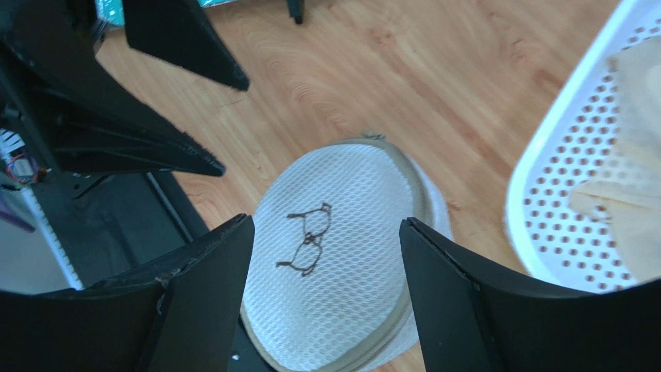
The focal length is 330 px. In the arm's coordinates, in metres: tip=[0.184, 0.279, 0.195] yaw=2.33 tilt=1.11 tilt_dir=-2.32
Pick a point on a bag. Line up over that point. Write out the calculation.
Bag: pixel (342, 271)
Going straight down, the gripper lands at: (340, 235)
Offset right in the picture ≈ 0.001 m
Offset up in the picture ≈ -0.023 m
Picture right, in the arm's axes = (cos(yaw), sin(yaw)) = (cos(2.33), sin(2.33)) = (-0.688, 0.725)
Picture up, in the arm's axes = (-sin(yaw), cos(yaw)) = (-0.725, -0.688)
Move = offset right × picture right + offset up × picture up = 0.001 × (-0.688, 0.725) + (-0.023) × (-0.725, -0.688) = (0.016, 0.017) m
New position = tip + move = (0.184, 0.279) + (0.016, 0.017) = (0.200, 0.296) m
Length of the move = √(0.016² + 0.017²) = 0.023 m
Lined up before the move (within 0.02 m)? 0.023 ≥ 0.02, so no
